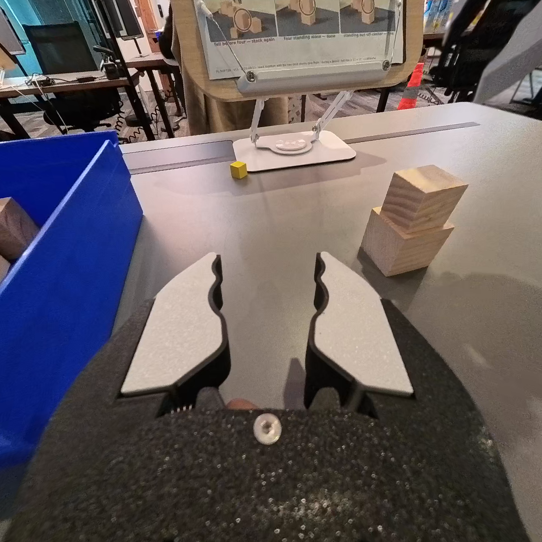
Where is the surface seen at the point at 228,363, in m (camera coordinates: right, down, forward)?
(-0.014, 0.031, 0.077)

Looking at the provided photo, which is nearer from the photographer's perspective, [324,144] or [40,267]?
[40,267]

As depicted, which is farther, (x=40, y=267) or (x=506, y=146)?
(x=506, y=146)

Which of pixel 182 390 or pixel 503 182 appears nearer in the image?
pixel 182 390

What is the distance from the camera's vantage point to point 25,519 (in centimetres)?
4.1

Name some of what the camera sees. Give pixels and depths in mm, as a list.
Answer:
- stand (293, 151): 438 mm
- orange cone (412, 88): 1426 mm
- smaller wooden cube (422, 199): 174 mm
- small yellow cube (238, 169): 376 mm
- instruction sheet (299, 35): 295 mm
- larger wooden cube (401, 249): 202 mm

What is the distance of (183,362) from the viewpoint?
0.07 metres

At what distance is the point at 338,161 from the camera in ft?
1.38

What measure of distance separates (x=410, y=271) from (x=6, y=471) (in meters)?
0.34

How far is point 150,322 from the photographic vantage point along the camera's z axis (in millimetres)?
79

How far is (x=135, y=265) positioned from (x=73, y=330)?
119mm

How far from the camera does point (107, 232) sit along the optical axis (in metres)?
0.21

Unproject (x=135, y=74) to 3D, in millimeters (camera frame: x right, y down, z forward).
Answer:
(-1039, -1513, 1749)

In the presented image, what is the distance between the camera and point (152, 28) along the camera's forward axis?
3.34 m

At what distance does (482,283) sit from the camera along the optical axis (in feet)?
0.72

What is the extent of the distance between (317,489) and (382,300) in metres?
0.07

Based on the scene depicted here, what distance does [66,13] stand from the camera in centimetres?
389.1
